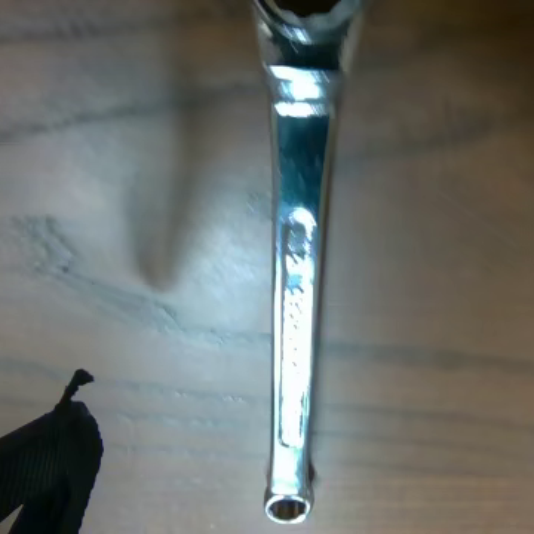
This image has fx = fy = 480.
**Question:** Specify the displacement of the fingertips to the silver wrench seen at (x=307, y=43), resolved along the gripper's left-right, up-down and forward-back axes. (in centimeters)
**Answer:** 0.2 to the left, 7.1 up, 0.8 forward

